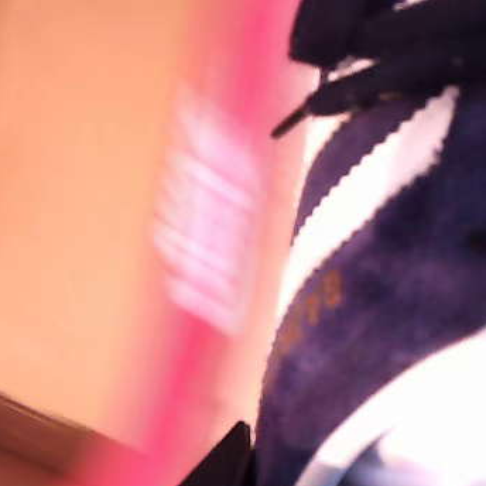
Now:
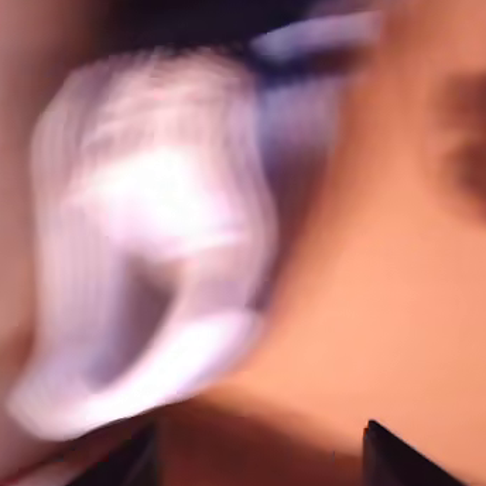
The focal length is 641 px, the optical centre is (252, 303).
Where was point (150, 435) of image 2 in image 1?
on the gripper
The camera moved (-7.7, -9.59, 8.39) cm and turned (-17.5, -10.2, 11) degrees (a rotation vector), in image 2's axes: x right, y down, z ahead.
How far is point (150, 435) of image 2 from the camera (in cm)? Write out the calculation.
In image 1: it moves with the camera, so can't triangulate
Estimated depth: about 12.3 cm
